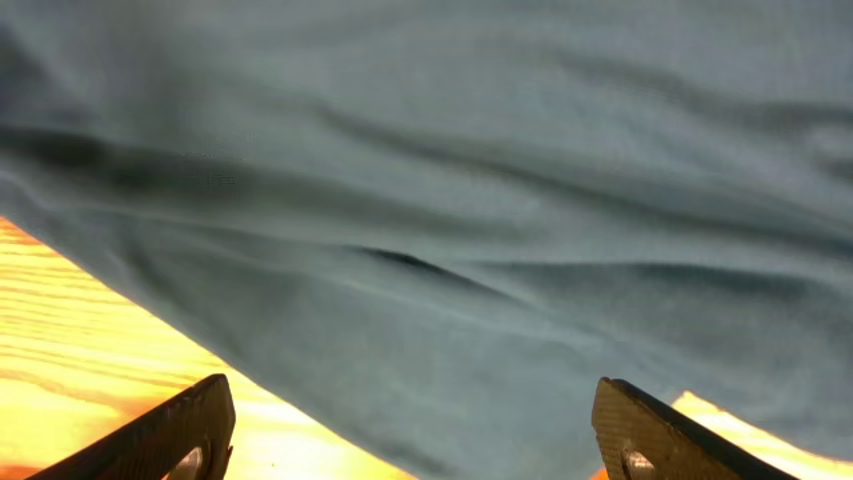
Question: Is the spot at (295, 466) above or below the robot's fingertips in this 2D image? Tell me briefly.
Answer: The spot at (295, 466) appears below the robot's fingertips in the 2D image.

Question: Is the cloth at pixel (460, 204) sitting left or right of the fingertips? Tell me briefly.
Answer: With the gripper as reference, the cloth at pixel (460, 204) sits to the right.

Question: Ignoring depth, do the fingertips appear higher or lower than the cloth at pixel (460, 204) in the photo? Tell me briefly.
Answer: In the photo, the fingertips appear lower than the cloth at pixel (460, 204).

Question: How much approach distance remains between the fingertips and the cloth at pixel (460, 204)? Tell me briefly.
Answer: The gripper's remaining advance to be level with the cloth at pixel (460, 204) is 14.3 cm.

